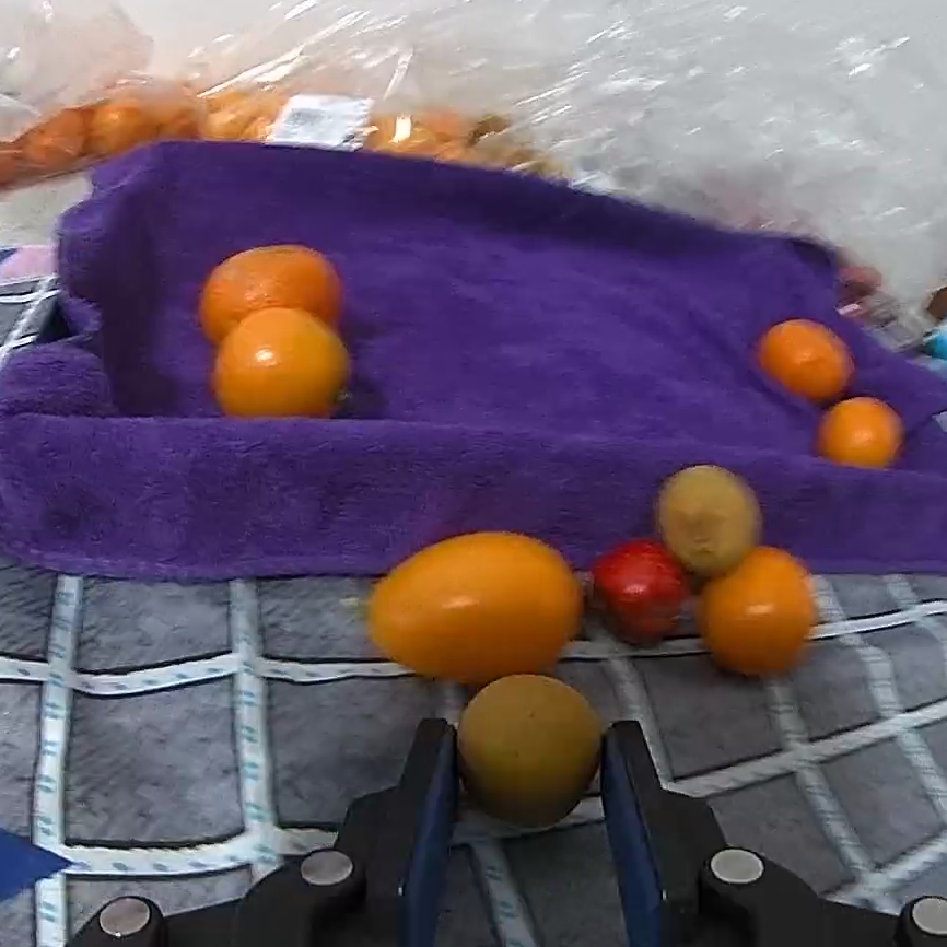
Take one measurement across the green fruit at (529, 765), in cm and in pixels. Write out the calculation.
Real span ≈ 2.7 cm
Endpoints: (529, 675), (529, 828)
Span in the image = 828 - 675 = 153 px
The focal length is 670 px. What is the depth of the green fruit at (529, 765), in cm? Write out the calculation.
Distance from the camera = focal length × real span / span in the image = 670 × 2.7 / 153 = 11.8 cm
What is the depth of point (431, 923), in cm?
8.0
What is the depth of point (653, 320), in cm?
27.8
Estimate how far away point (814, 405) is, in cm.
26.5
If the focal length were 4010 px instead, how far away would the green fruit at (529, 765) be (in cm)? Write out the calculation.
Distance from the camera = focal length × real span / span in the image = 4010 × 2.7 / 153 = 70.8 cm
